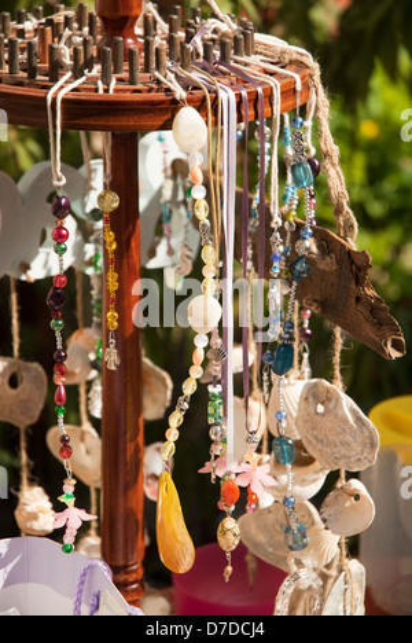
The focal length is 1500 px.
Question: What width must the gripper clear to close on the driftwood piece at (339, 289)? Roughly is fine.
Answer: Roughly 4 cm.

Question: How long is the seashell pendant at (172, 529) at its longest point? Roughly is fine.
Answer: Roughly 6 cm.

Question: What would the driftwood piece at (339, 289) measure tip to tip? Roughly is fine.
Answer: That's around 13 cm.

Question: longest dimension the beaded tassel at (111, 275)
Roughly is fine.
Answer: Approximately 10 cm.

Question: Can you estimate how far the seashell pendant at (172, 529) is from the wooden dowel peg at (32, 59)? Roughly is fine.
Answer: Estimated: 26 cm.

